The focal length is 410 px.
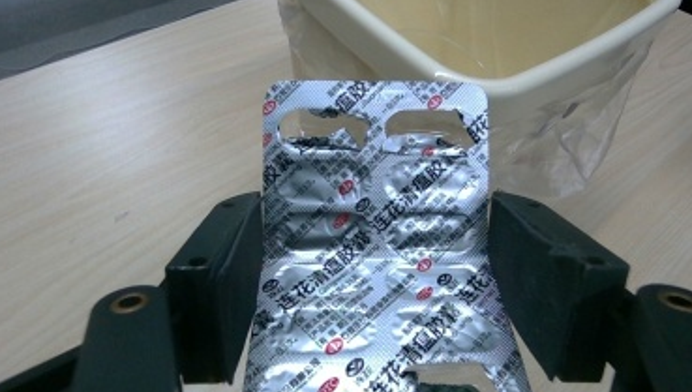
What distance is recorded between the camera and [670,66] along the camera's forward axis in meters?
0.404

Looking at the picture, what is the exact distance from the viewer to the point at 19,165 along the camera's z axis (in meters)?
0.300

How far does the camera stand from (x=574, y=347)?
0.069 meters

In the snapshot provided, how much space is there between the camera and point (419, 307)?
80 mm

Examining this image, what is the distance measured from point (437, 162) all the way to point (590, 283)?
37 millimetres

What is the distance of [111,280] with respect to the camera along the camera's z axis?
0.824 ft

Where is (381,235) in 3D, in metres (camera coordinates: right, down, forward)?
(0.008, 0.008, 0.087)

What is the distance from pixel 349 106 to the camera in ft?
0.285

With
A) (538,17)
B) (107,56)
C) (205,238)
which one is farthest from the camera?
(107,56)

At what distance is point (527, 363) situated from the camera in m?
0.231

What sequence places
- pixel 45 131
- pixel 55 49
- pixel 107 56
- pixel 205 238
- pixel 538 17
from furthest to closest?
pixel 55 49, pixel 107 56, pixel 45 131, pixel 538 17, pixel 205 238

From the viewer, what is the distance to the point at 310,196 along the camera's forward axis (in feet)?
0.285

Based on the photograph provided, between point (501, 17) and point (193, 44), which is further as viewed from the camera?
point (193, 44)

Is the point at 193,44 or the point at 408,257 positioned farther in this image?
the point at 193,44

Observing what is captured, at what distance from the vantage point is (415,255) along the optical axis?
0.087 metres

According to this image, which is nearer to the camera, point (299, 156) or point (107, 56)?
point (299, 156)

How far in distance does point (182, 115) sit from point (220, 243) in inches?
11.77

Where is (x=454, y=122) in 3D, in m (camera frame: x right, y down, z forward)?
(0.024, -0.016, 0.088)

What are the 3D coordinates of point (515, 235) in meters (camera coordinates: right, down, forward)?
(0.034, 0.008, 0.082)

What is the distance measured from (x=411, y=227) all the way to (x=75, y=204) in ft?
0.920

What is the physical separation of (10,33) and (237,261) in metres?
1.988

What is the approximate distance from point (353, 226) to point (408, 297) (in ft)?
0.060

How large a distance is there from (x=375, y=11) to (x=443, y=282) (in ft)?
0.786
